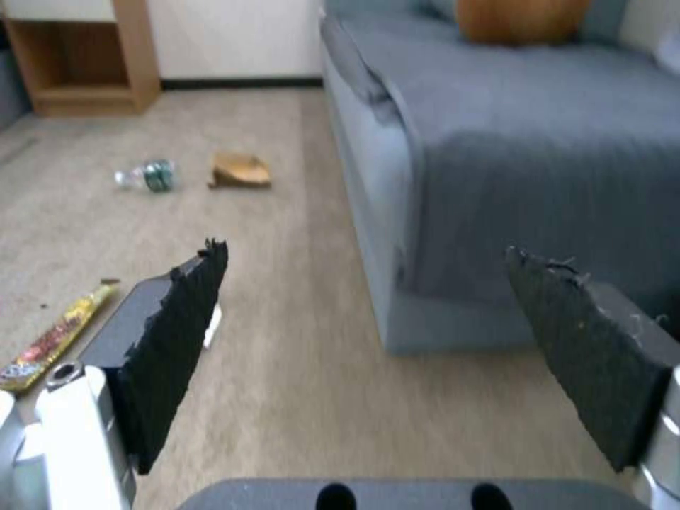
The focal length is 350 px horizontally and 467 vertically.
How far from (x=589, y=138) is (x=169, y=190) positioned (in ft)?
3.26

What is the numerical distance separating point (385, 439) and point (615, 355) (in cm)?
45.1

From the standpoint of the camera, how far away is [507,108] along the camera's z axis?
443mm

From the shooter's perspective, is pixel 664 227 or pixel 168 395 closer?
pixel 168 395

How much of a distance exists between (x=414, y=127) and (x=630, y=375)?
347 mm

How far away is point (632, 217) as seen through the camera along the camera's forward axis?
44.8 centimetres

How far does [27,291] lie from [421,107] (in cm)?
80.6

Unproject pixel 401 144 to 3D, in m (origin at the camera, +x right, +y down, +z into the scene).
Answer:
(0.071, -0.100, 0.411)

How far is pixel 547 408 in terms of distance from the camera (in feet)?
1.75

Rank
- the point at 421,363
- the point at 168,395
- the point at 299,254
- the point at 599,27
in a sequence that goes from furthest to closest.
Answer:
the point at 599,27 → the point at 299,254 → the point at 421,363 → the point at 168,395

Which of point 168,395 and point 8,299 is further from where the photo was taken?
point 8,299

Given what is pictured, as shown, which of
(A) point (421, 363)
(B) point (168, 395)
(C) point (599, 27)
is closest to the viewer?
(B) point (168, 395)

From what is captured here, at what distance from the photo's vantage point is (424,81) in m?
0.52

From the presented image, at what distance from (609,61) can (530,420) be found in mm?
575

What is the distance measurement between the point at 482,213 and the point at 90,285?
75.3 cm

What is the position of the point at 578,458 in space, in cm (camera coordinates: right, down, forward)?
(33.1, 21.2, 48.1)

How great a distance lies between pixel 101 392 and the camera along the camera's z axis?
55 mm

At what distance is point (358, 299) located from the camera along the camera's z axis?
0.70 metres

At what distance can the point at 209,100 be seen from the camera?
1640mm

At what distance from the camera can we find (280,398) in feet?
1.76

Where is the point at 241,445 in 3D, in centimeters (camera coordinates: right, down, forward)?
(-14.0, 19.9, 48.3)

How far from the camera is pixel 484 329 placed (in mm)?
581

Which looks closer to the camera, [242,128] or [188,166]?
[188,166]
